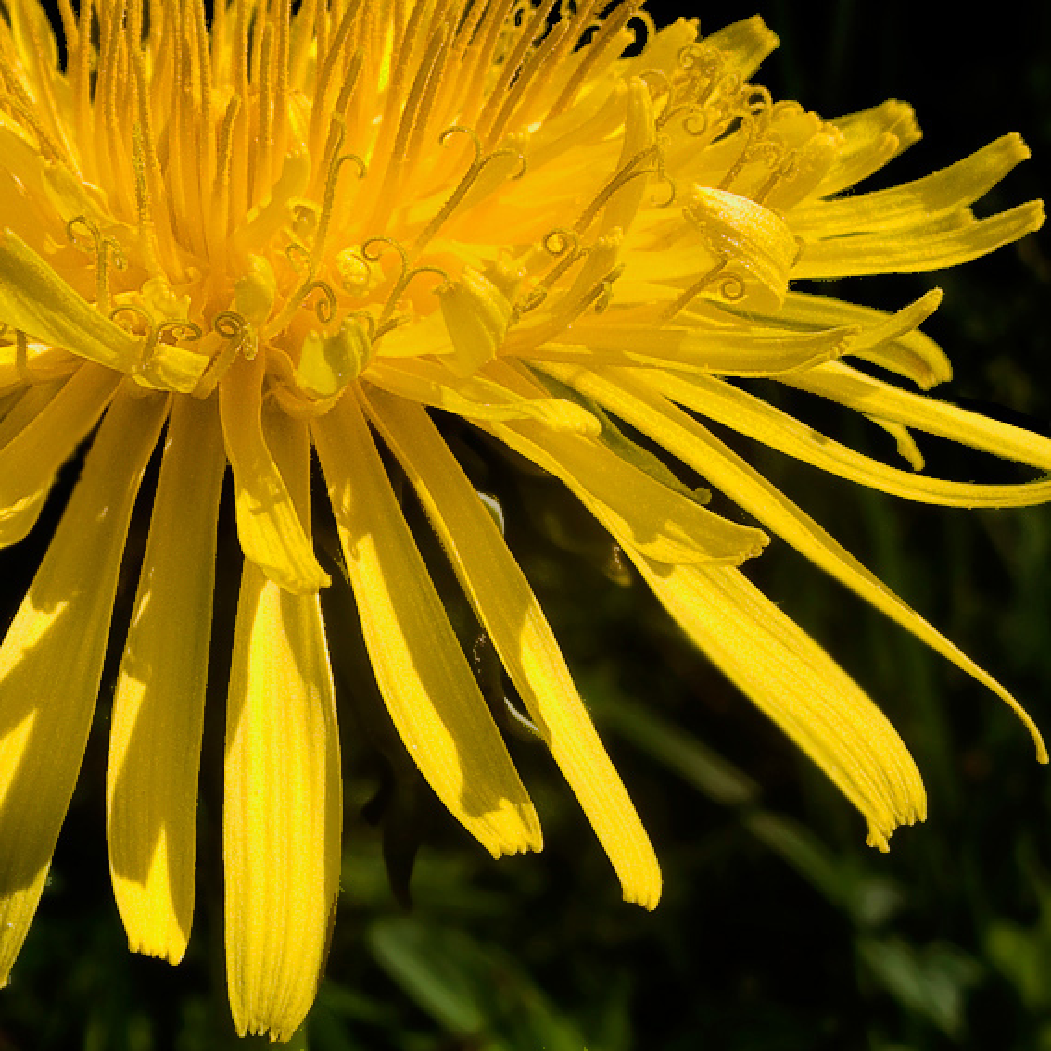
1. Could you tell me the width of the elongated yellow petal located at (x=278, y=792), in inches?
0.1 inches.
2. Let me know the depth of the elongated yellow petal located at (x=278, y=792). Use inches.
1.6 inches.
